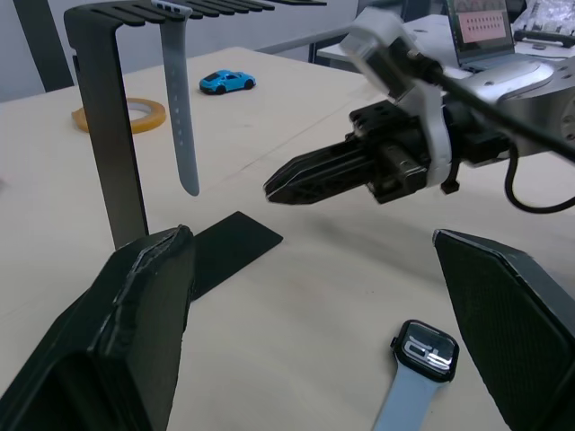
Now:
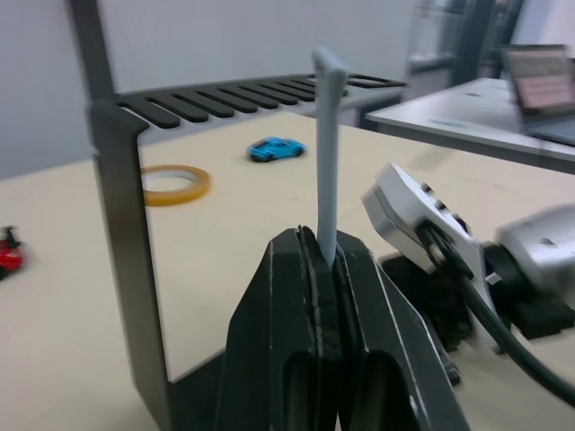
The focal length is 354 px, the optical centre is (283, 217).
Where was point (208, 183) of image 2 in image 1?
[164, 113]
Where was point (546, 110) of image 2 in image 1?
[483, 46]
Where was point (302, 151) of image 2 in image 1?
[252, 84]
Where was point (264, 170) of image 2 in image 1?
[217, 101]
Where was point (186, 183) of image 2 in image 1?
[142, 114]
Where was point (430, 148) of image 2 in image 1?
hidden
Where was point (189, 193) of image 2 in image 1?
[147, 121]
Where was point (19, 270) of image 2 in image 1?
out of view
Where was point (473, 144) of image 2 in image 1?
hidden
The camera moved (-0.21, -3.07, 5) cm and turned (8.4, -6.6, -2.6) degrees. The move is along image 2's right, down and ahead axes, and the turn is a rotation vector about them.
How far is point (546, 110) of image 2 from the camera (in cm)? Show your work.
Match in image 1: (483, 46)
Lens distortion: too large to triangulate
Depth by eye ~ 93.8 cm
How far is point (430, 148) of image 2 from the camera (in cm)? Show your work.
Match in image 1: hidden, so can't triangulate
Depth by eye ~ 66.1 cm
